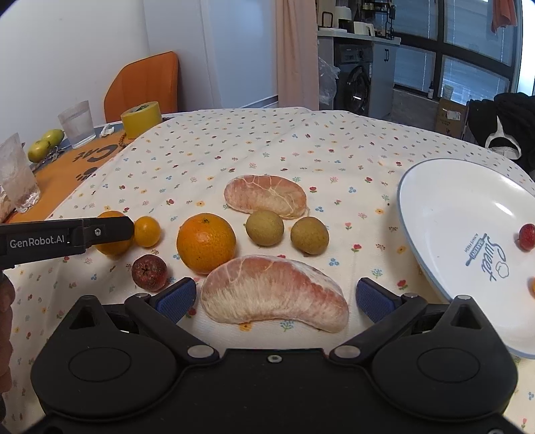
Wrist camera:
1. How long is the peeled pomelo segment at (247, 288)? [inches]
3.3 in
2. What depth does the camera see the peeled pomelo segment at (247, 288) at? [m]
0.139 m
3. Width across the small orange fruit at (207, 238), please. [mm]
40 mm
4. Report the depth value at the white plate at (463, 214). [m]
0.185 m
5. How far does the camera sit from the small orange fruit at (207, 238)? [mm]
154 mm
